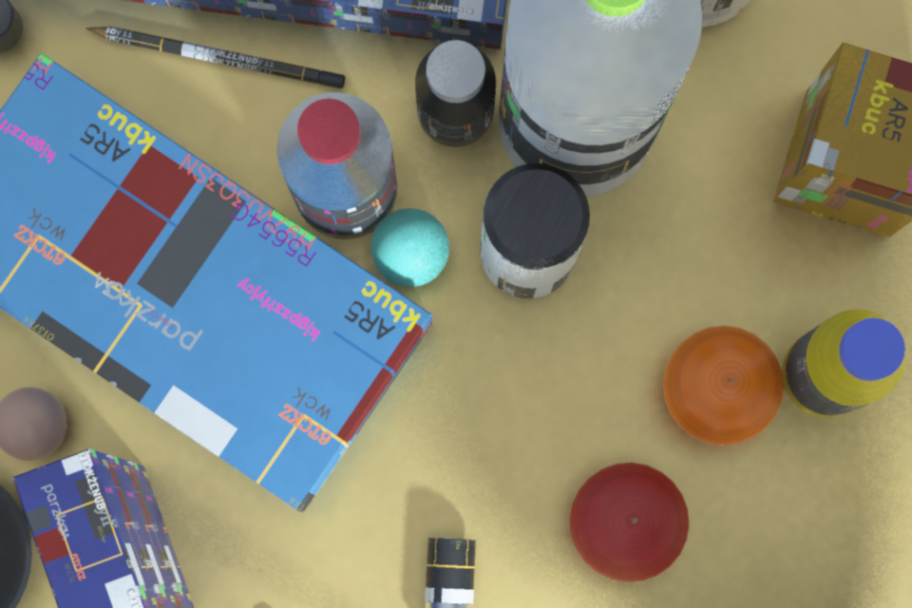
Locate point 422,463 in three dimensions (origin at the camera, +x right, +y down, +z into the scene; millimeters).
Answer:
(-19, 87, 1222)

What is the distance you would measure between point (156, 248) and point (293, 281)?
2.96 inches

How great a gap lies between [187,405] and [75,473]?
14.9 centimetres

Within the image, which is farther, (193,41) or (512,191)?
(193,41)

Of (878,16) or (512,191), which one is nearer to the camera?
(512,191)

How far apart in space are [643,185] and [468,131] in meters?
0.108

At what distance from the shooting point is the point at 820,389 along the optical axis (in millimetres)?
1137

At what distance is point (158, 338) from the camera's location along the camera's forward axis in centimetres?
118.2

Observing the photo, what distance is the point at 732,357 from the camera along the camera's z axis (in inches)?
46.12

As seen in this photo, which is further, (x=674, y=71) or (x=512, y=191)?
(x=512, y=191)

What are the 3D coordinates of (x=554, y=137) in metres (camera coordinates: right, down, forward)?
(0.048, -0.082, 1.090)

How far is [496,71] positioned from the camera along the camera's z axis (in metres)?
1.248

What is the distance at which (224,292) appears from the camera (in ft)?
3.889

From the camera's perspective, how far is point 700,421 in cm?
117.6

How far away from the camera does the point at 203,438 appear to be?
1.176 m

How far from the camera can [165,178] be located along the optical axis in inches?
46.94

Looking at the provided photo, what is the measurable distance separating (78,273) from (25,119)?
0.089m
